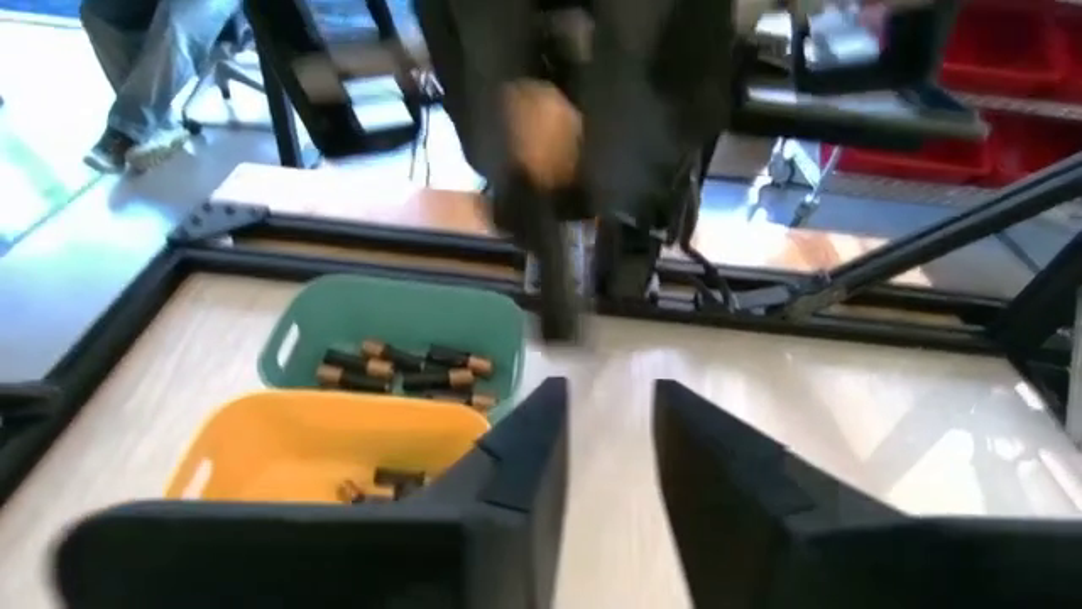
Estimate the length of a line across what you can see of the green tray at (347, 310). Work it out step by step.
Real size: about 16.0 cm
Opposite edges: (278, 324), (523, 360)
Size in pixels = sqrt((523 - 278)^2 + (360 - 324)^2) = 248 px
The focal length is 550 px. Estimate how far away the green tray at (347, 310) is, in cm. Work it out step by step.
Depth = focal length * real size / size in pixels = 550 * 16.0 / 248 = 35.5 cm
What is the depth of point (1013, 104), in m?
1.780
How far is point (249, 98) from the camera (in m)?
2.424
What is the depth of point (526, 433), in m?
0.080
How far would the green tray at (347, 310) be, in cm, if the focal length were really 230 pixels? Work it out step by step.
Depth = focal length * real size / size in pixels = 230 * 16.0 / 248 = 14.8 cm
